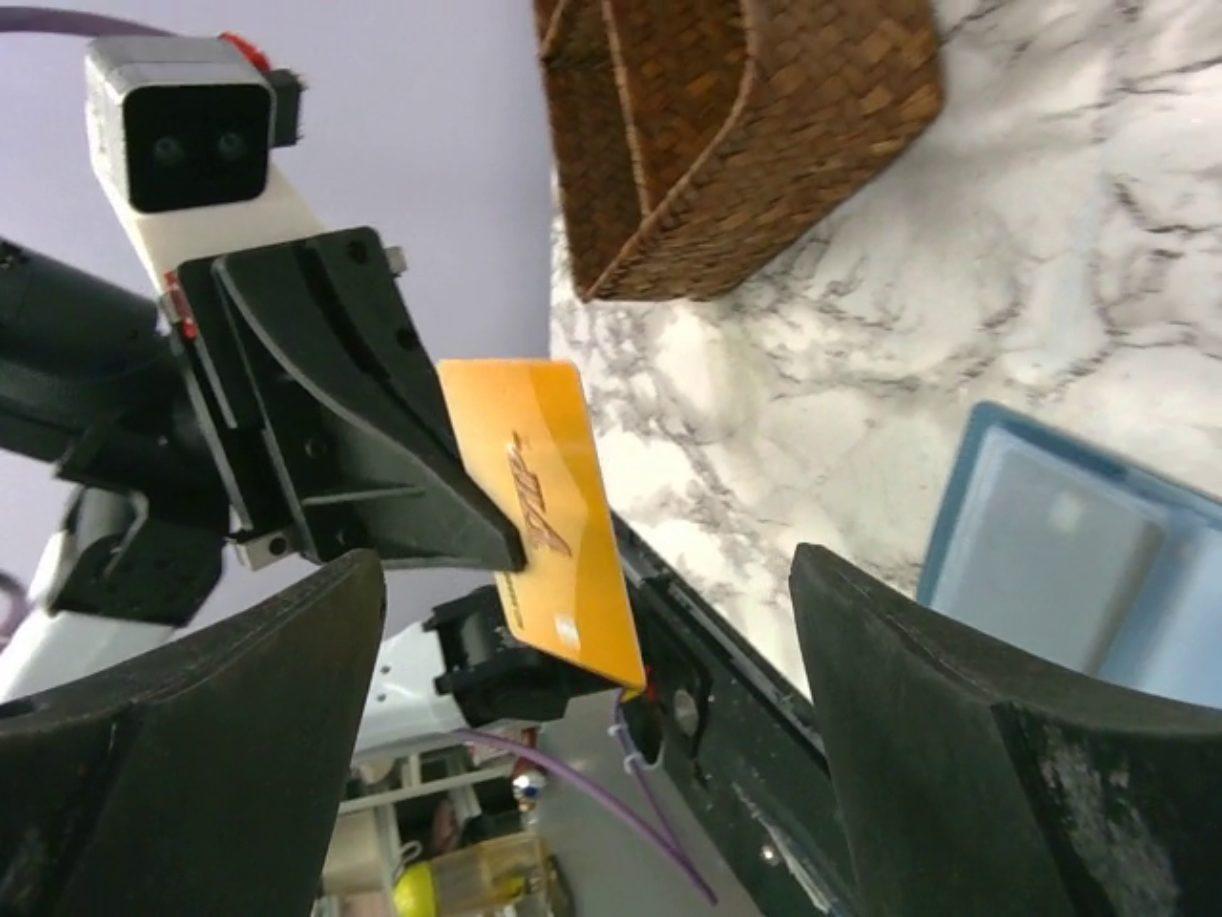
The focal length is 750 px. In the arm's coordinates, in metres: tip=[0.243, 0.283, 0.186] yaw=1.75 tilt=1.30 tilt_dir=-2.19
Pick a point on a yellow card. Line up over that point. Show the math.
Yellow card: at (520, 415)
Spot straight below the gripper: (1126, 501)
Error right in the image ≈ -0.036 m
Error up in the image ≈ 0.028 m
Image right, in the arm's axes = (cos(yaw), sin(yaw)) = (cos(1.75), sin(1.75)) = (-0.178, 0.984)
Image up, in the arm's axes = (-sin(yaw), cos(yaw)) = (-0.984, -0.178)
Move = error right × image right + error up × image up = -0.036 × (-0.178, 0.984) + 0.028 × (-0.984, -0.178) = (-0.021, -0.040) m
Target = tip + move = (0.243, 0.283) + (-0.021, -0.040) = (0.222, 0.243) m
Length of the move = √((-0.021)² + (-0.040)²) = 0.045 m
Lined up before the move (within 0.02 m)? 0.045 ≥ 0.02, so no
